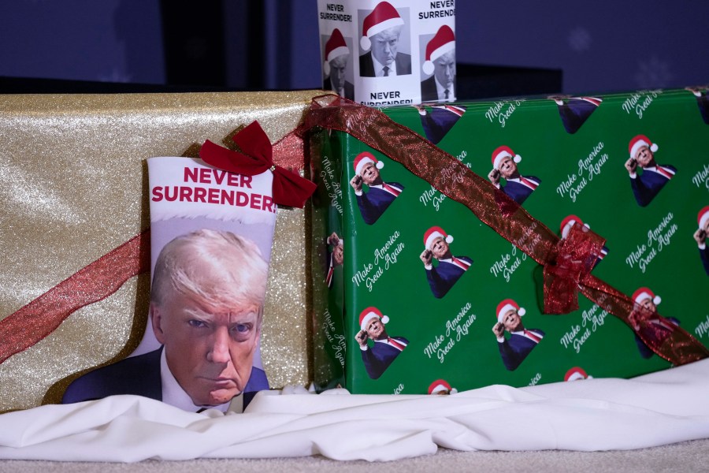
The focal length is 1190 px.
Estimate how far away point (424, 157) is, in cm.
162.5
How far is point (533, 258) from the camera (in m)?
1.696
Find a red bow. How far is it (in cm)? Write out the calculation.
Position in the image: (259, 164)
Edge pixels: (207, 140), (309, 195)
Span in the image = sqrt((309 - 207)^2 + (195 - 140)^2) = 116 px
True span: about 16.0 cm
Depth = focal length * true span / span in the image = 1190 * 16.0 / 116 = 164.1 cm
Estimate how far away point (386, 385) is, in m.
1.666
